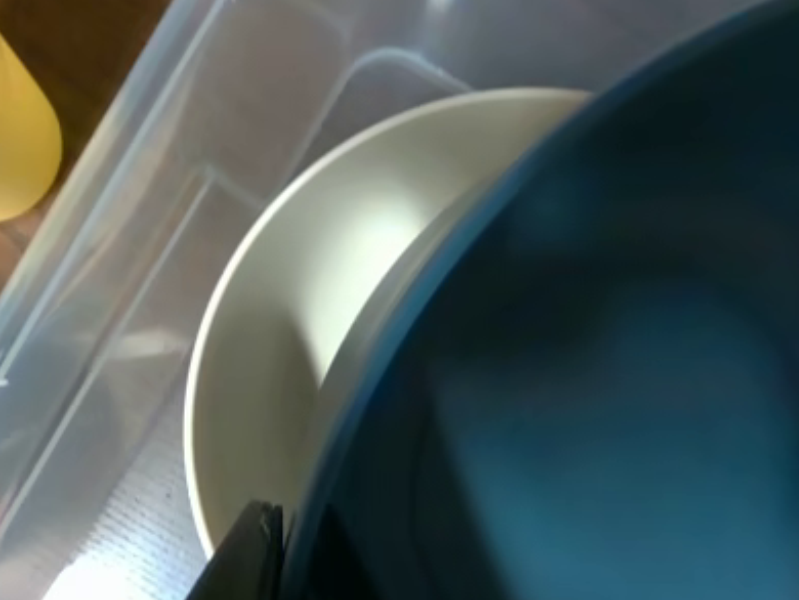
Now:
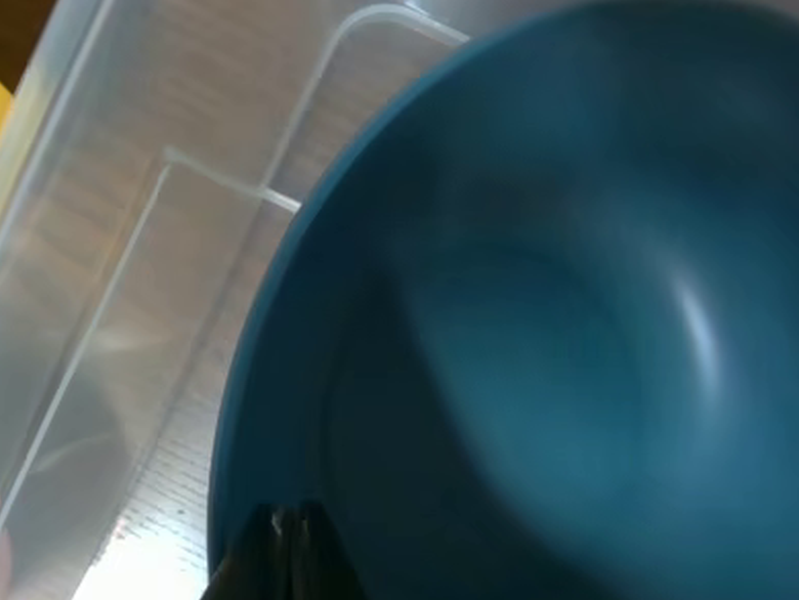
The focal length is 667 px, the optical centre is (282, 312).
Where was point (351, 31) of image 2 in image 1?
[360, 70]
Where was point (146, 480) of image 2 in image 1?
[137, 464]
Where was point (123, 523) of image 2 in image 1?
[113, 503]
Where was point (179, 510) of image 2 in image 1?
[166, 494]
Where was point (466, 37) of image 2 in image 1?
[465, 85]
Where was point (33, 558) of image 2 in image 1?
[25, 529]
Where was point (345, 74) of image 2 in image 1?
[354, 107]
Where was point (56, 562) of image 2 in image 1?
[46, 535]
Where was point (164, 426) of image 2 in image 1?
[161, 415]
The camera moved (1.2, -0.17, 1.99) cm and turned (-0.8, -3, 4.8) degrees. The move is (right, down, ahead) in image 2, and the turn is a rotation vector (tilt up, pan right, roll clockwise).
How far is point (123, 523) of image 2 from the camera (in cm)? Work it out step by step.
Match in image 1: (113, 503)
Lens distortion: small
Corrected for the turn = (113, 503) rotated by (0.8, 3, -4.8) degrees = (166, 503)
Shift in x = 166 - 123 = 43 px
Pixels from centre = 166 - 282 = -116 px
Depth = (focal length · move right - pixels from centre · move ahead) / shift = (667 · 1.2 - (-116) · 1.99) / 43 = (800.4 - (-230.84)) / 43 = 1031.24 / 43 = 24.0 cm
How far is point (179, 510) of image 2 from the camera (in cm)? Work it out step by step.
Match in image 1: (166, 494)
Lens distortion: small
Corrected for the turn = (166, 494) rotated by (0.8, 3, -4.8) degrees = (217, 490)
Shift in x = 217 - 179 = 38 px
Pixels from centre = 217 - 282 = -65 px
Depth = (focal length · move right - pixels from centre · move ahead) / shift = (667 · 1.2 - (-65) · 1.99) / 38 = (800.4 - (-129.35)) / 38 = 929.75 / 38 = 24.5 cm
